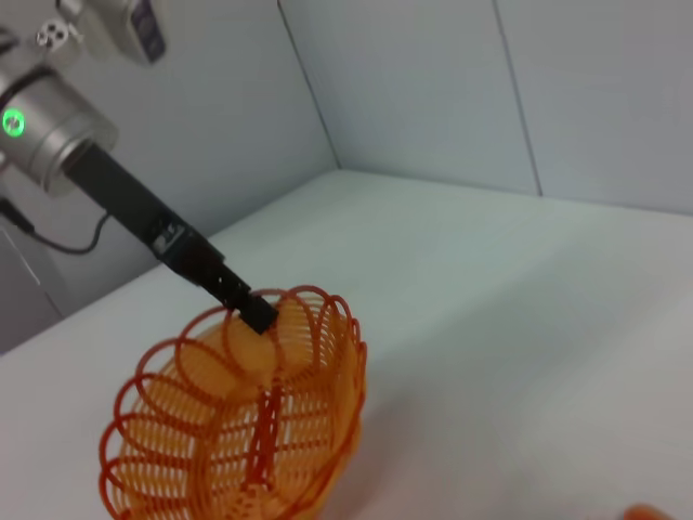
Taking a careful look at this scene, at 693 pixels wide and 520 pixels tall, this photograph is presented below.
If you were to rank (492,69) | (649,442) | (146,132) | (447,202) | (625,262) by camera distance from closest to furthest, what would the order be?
(649,442)
(625,262)
(492,69)
(447,202)
(146,132)

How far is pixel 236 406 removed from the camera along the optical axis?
0.400m

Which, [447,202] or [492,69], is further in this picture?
[447,202]

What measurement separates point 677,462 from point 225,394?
0.248 meters

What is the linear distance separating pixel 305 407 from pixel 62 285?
53.5 cm

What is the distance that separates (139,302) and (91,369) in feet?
0.412

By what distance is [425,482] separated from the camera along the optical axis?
34.6 cm

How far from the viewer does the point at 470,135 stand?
63.5 cm

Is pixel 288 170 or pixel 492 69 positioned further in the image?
pixel 288 170

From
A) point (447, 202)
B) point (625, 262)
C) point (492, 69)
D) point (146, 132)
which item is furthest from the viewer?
point (146, 132)

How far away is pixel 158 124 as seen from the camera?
798mm

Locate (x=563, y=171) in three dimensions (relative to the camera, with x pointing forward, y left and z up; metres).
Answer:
(0.556, -0.177, 0.076)

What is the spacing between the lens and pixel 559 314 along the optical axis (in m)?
0.433

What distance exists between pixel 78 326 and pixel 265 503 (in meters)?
0.479

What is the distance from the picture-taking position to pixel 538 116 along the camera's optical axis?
543 millimetres

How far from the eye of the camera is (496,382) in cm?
39.6

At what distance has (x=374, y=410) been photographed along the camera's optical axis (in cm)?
41.5

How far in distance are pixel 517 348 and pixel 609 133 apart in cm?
19.0

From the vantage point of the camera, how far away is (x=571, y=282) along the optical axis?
461mm

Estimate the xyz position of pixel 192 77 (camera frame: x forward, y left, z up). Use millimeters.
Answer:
(804, 197, 224)

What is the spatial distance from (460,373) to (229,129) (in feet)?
1.770

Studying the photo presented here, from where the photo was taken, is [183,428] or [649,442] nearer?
[649,442]

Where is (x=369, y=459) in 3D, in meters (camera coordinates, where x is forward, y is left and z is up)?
(0.376, -0.009, -0.113)
